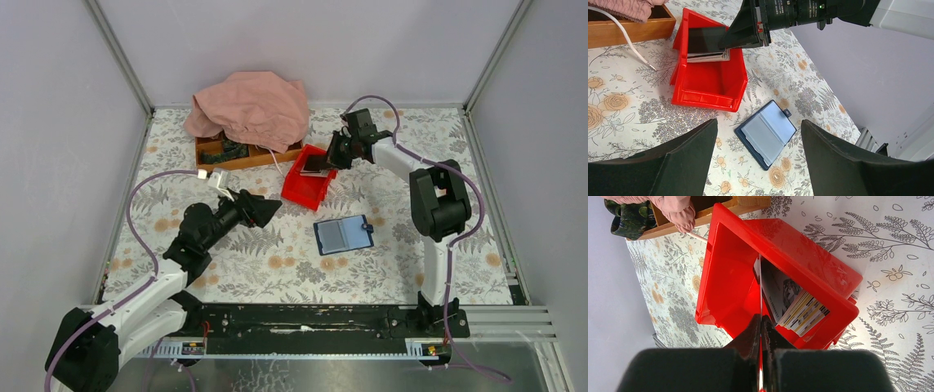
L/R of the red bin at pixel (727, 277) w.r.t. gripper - left
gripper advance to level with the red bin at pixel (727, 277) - 0.054 metres
